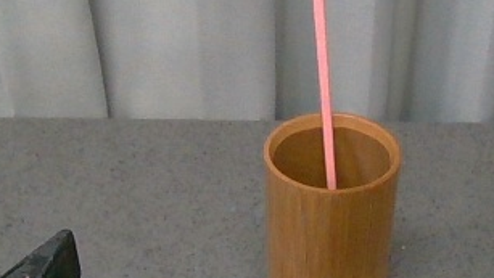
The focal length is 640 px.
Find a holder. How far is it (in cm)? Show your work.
Position in the image: (327, 243)
Edge pixels: (267, 231), (391, 227)
Span in the image = sqrt((391 - 267)^2 + (231 - 227)^2) = 124 px
Physical span: about 7.4 cm
Distance = focal length * physical span / span in the image = 640 * 7.4 / 124 = 38.2 cm
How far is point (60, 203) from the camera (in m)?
0.541
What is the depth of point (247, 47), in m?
0.613
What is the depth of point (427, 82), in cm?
68.0
